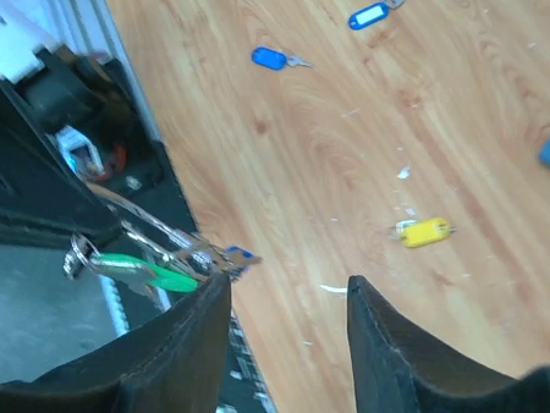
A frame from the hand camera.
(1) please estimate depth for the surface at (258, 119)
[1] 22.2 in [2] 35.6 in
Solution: [1] 22.2 in
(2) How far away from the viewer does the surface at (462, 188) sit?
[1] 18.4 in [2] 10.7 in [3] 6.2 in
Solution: [1] 18.4 in
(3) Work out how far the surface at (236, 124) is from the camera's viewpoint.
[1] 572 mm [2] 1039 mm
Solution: [1] 572 mm
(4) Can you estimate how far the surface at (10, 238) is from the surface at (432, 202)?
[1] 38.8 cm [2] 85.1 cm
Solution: [1] 38.8 cm
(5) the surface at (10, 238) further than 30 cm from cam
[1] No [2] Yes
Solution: [1] No
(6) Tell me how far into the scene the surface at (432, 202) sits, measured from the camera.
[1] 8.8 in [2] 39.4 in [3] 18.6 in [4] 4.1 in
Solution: [3] 18.6 in
